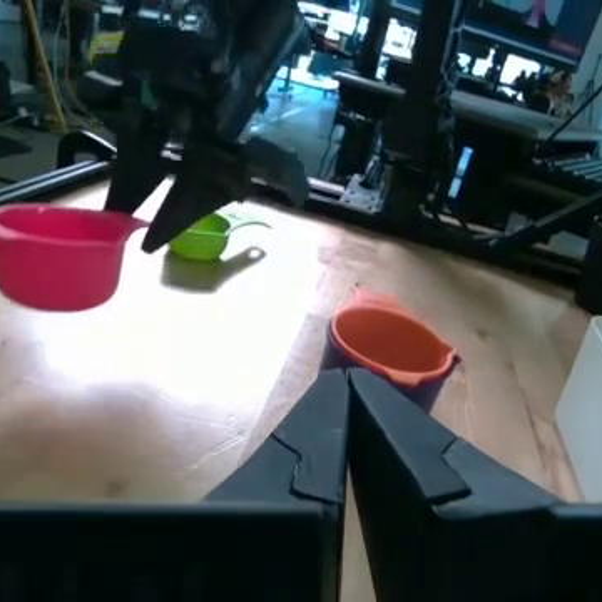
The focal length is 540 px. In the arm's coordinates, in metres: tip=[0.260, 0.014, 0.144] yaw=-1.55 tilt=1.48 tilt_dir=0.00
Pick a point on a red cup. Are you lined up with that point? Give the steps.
Red cup: pixel (59, 256)
Where the gripper would land if lowered straight down: below the picture
Offset right in the picture ≈ -0.127 m
Offset up in the picture ≈ 0.184 m
Picture right, in the arm's axes = (cos(yaw), sin(yaw)) = (cos(-1.55), sin(-1.55)) = (0.021, -1.000)
Picture up, in the arm's axes = (-sin(yaw), cos(yaw)) = (1.000, 0.021)
Move = offset right * picture right + offset up * picture up = -0.127 * (0.021, -1.000) + 0.184 * (1.000, 0.021) = (0.181, 0.131) m
Target = tip + move = (0.260, 0.014) + (0.181, 0.131) = (0.441, 0.145) m
Length of the move = sqrt(0.181^2 + 0.131^2) = 0.223 m
Lined up (within 0.02 m)? 0.223 >= 0.02, so no
